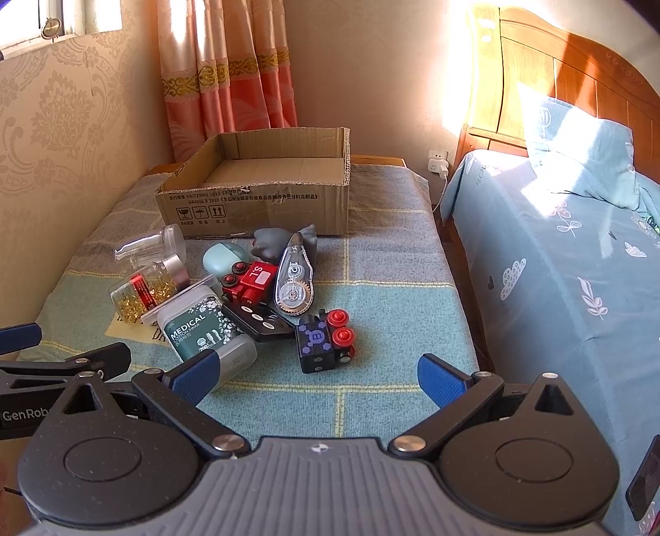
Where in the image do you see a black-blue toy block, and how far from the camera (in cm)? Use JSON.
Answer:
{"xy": [324, 342], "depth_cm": 25.8}

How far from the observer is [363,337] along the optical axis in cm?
29.6

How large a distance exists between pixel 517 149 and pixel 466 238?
0.438 meters

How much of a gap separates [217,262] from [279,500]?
32.9 centimetres

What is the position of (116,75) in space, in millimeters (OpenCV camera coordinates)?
(-412, -421, 411)

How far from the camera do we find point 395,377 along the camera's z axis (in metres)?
0.263

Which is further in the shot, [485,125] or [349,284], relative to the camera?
[485,125]

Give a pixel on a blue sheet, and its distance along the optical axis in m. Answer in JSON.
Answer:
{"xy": [557, 268], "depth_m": 0.520}

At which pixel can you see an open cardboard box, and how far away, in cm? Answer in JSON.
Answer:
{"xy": [256, 206], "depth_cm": 36.8}

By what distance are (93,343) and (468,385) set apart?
37.1 cm

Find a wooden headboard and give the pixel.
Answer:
(578, 83)

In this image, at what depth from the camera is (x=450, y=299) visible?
1.064 feet

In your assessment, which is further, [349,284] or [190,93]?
[190,93]

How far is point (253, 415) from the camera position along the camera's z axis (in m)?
0.239

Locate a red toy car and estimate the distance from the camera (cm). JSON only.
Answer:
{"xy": [252, 283], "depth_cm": 31.0}

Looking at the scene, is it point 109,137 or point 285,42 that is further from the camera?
point 285,42

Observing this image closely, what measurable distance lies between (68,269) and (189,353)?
0.328 meters

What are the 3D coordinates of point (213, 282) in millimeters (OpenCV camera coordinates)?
(-108, -1, 302)

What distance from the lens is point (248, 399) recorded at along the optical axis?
249 mm

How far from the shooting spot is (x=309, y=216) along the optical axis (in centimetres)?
37.6

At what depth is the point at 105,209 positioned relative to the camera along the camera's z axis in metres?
0.487

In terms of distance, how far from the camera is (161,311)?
265 millimetres

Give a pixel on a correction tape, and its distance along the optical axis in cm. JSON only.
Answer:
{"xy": [295, 280], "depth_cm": 31.5}
